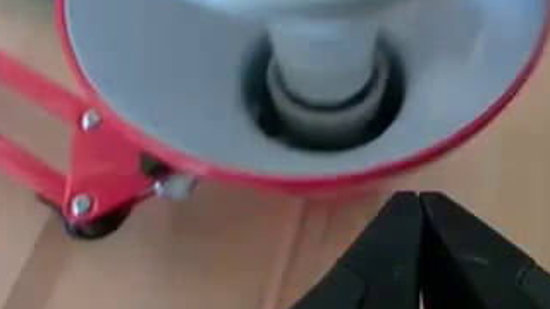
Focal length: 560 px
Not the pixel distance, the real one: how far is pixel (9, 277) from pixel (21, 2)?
Around 13.5cm.

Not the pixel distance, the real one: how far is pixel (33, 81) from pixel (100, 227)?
Around 7.0cm.

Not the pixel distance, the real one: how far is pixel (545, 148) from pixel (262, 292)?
Around 15.7cm.

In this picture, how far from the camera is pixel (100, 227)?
Around 23.5cm.

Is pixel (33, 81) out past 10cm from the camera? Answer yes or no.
Yes.

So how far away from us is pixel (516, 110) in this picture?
Around 27.6cm.

